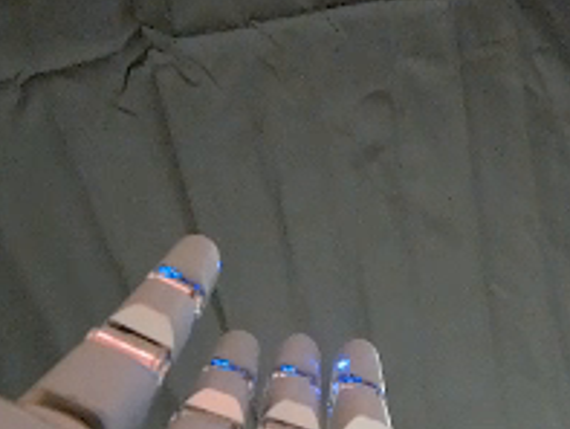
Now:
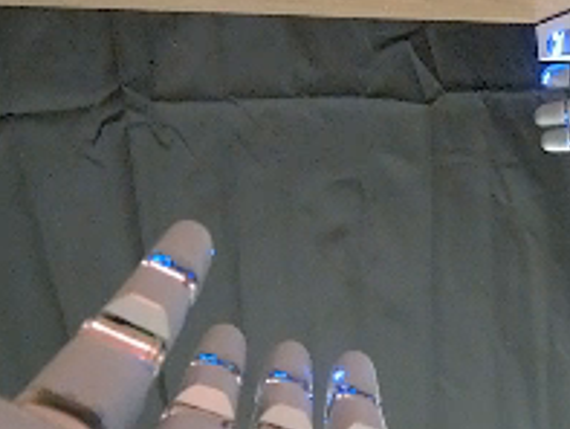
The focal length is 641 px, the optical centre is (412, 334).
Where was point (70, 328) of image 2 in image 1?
[124, 289]
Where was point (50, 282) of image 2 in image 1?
[104, 241]
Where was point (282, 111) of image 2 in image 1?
[302, 28]
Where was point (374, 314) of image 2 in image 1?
[420, 228]
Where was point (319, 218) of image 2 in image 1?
[354, 137]
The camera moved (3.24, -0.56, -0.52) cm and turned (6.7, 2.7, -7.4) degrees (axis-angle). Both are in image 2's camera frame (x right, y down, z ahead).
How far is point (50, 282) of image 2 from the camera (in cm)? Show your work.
Match in image 1: (104, 241)
Lens distortion: small, but non-square pixels can throw off triangulation
Depth by eye: about 66.9 cm
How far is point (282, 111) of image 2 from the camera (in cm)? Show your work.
Match in image 1: (302, 28)
Lens distortion: small, but non-square pixels can throw off triangulation
Depth by eye: about 76.7 cm
